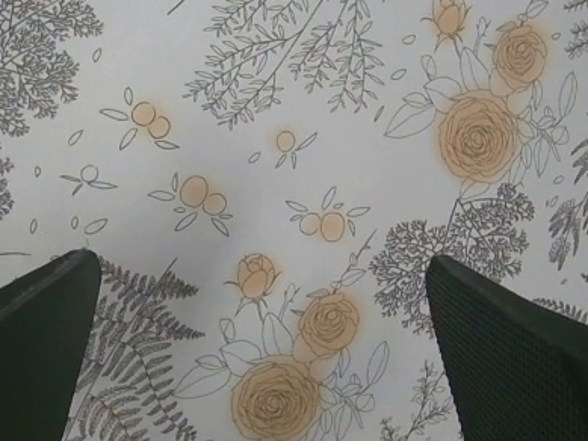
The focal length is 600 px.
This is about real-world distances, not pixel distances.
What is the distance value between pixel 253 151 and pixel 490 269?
0.405 ft

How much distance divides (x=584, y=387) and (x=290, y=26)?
0.193 m

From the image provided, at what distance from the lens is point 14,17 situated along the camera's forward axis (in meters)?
0.212

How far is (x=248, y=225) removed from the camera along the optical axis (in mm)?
246

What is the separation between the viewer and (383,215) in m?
0.261

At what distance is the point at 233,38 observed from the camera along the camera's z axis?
234 millimetres

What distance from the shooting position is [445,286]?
137 millimetres

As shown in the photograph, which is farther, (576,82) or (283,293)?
(576,82)

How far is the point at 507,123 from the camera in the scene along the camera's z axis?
0.270 m

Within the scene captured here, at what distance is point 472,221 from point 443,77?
0.215 feet

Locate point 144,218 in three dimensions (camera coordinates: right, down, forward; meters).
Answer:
(-0.060, -0.001, 0.235)

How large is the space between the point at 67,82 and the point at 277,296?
0.398 feet

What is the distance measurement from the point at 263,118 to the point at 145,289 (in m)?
0.084

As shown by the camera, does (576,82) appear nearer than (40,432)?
No

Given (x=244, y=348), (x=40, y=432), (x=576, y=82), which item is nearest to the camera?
(x=40, y=432)

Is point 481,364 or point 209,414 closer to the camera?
point 481,364

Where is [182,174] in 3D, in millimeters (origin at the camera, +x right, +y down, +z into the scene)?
(-45, -19, 236)

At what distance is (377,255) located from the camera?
0.263m

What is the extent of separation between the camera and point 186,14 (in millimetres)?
228

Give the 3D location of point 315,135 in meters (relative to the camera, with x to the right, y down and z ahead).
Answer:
(0.009, -0.036, 0.248)

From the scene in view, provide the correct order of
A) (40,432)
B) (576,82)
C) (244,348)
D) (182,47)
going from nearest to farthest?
(40,432)
(182,47)
(244,348)
(576,82)

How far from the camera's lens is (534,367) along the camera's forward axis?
0.305 ft

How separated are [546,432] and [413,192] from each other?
0.179 m
